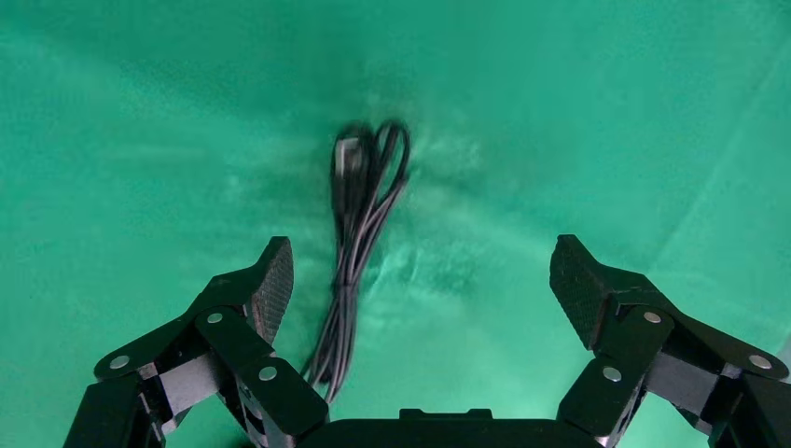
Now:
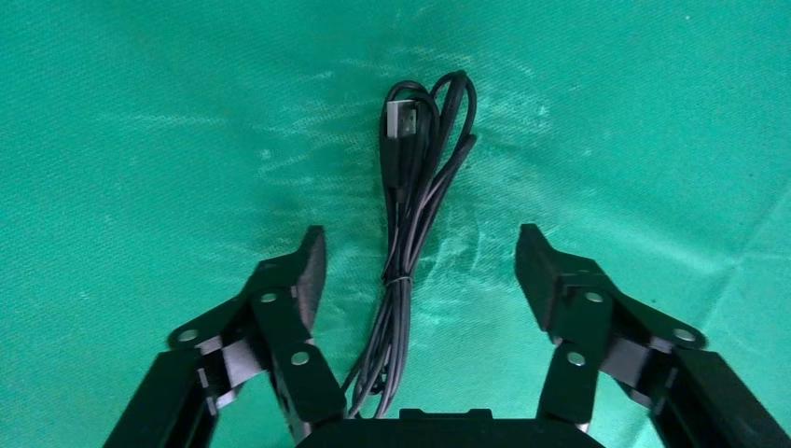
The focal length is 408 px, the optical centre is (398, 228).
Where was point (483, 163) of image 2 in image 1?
[422, 192]
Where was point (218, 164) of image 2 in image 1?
[192, 190]
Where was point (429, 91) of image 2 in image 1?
[375, 131]
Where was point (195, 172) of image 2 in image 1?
[171, 195]
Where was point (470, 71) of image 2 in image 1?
[412, 115]
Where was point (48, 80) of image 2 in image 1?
[46, 118]
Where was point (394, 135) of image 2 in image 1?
[341, 167]
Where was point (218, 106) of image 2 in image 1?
[192, 142]
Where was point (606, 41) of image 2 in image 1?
[529, 93]
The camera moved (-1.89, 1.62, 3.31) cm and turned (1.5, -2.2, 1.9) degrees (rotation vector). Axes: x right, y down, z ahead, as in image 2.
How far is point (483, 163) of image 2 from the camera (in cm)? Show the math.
Match in image 1: (422, 192)
Lens distortion: small
Corrected for the turn = (422, 192) rotated by (-1.5, 2.2, -1.9) degrees = (437, 202)
Shift in x = 437 - 483 = -46 px
Pixels from centre = 437 - 398 = 39 px
Depth = (focal length * move right - pixels from centre * move ahead) / shift = (408 * (-1.89) - 39 * 3.31) / (-46) = (-771.12 - 129.09) / (-46) = -900.21 / (-46) = 19.6 cm
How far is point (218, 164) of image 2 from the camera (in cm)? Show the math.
Match in image 1: (192, 190)
Lens distortion: small
Corrected for the turn = (192, 190) rotated by (-1.5, 2.2, -1.9) degrees = (211, 208)
Shift in y = 208 - 164 = 44 px
Pixels from centre = 208 - 228 = -20 px
Depth = (focal length * move down - pixels from centre * move ahead) / shift = (408 * 1.62 - (-20) * 3.31) / 44 = (660.96 - (-66.2)) / 44 = 727.16 / 44 = 16.5 cm
